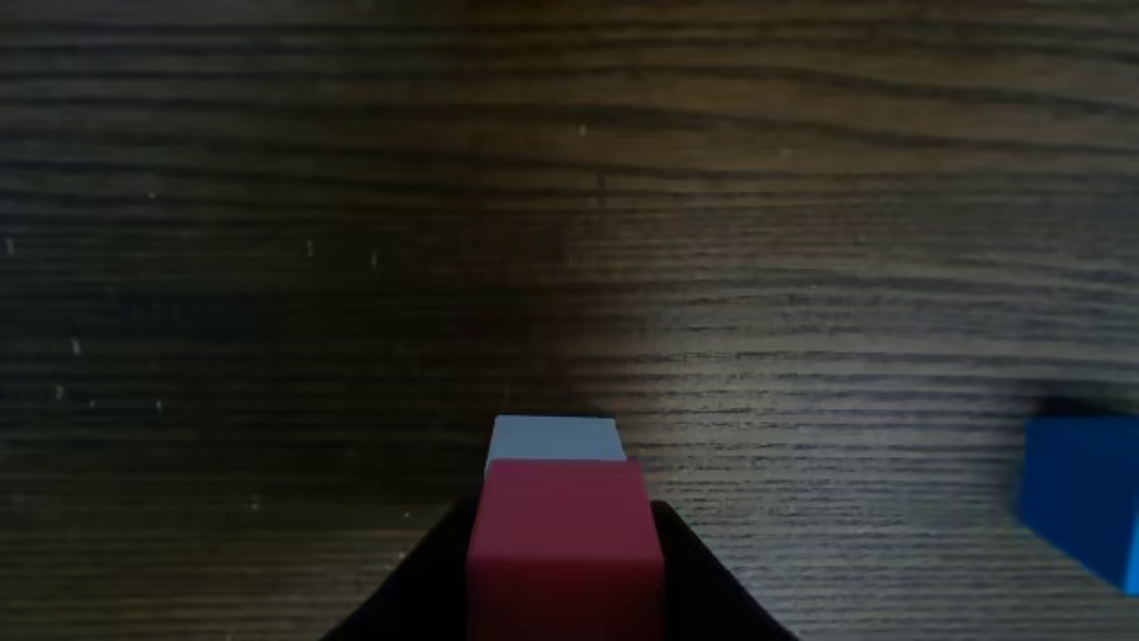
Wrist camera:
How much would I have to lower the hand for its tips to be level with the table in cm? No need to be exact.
I'd estimate 3 cm.
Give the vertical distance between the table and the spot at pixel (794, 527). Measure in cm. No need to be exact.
It's 0 cm up.
